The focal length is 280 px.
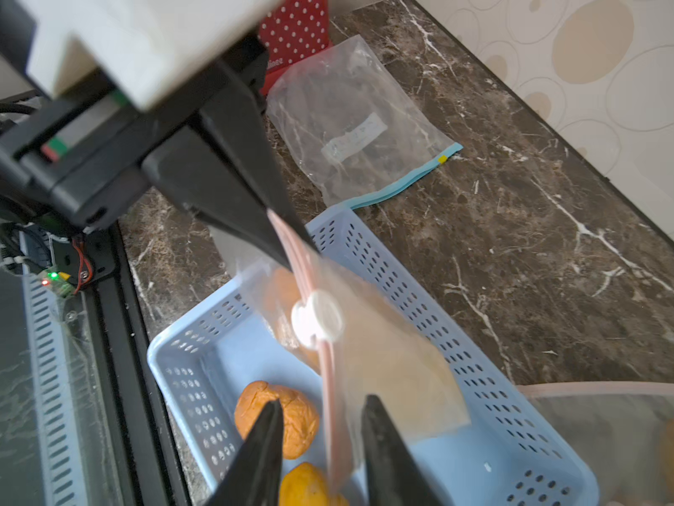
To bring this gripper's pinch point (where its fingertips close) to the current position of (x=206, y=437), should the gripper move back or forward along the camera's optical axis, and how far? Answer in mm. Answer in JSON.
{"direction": "forward", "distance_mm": 162}

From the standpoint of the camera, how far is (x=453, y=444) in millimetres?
320

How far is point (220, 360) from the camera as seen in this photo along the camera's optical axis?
0.34 m

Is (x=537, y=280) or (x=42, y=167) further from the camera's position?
(x=537, y=280)

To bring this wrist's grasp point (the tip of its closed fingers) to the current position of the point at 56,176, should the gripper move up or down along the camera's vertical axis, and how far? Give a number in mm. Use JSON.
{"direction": "up", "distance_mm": 71}

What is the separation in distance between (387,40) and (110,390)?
73.5 centimetres

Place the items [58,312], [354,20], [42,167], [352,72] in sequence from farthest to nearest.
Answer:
[354,20] > [352,72] > [58,312] > [42,167]

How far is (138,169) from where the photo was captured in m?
0.09

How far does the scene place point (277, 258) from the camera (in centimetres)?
12.2

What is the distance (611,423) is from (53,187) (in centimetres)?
46.8

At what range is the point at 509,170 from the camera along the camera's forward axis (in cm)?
48.1

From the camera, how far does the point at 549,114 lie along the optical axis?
0.55m

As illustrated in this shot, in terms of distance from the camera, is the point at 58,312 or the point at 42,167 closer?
the point at 42,167

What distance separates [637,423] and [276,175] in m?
0.43

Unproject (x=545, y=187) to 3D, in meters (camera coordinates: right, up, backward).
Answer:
(0.333, 0.098, -0.471)

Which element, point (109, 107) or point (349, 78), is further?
point (349, 78)

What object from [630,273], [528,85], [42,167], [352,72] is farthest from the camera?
[528,85]

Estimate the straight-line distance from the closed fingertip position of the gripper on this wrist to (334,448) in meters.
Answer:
0.01

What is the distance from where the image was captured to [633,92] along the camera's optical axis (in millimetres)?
445

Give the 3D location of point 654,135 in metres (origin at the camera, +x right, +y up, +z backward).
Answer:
(0.471, 0.164, -0.446)

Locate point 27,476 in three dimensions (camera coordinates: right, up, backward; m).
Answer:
(-0.329, -0.220, -0.281)

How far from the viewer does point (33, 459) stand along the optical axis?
28.7 centimetres

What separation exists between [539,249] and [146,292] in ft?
1.82

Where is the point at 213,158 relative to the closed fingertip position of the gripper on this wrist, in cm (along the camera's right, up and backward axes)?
(-4.0, 8.2, -0.4)

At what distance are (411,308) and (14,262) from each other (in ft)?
1.77

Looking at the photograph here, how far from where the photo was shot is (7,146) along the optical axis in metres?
0.08

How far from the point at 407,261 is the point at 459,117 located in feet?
0.96
